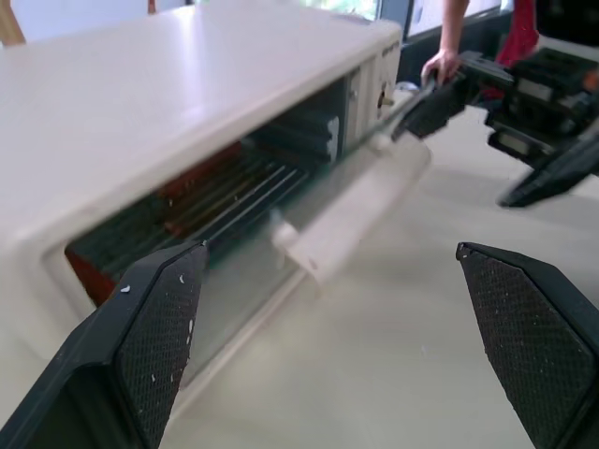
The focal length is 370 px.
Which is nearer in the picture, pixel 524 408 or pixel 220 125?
pixel 524 408

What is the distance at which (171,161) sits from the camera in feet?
0.52

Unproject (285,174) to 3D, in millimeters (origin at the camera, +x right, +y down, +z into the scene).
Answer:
(-13, -52, 371)

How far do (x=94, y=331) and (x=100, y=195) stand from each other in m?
0.09

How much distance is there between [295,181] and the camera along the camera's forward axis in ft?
1.19

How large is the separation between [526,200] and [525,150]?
6.4 centimetres

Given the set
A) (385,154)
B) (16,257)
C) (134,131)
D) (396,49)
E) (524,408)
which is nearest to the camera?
(524,408)

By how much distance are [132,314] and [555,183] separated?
0.19 meters

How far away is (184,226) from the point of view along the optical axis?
31.2cm

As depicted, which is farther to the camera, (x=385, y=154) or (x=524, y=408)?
(x=385, y=154)

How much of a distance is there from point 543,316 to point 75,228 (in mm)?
140

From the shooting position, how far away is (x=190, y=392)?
25.4 centimetres

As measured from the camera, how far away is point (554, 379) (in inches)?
2.54

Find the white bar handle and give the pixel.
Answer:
[352, 210]

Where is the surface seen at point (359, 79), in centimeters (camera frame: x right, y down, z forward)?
(4.8, -11.8, 29.4)

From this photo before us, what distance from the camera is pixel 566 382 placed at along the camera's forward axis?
0.06 meters

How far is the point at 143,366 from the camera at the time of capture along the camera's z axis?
0.213ft

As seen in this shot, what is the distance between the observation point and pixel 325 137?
343 mm

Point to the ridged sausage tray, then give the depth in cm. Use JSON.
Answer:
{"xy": [238, 182], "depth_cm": 35.7}
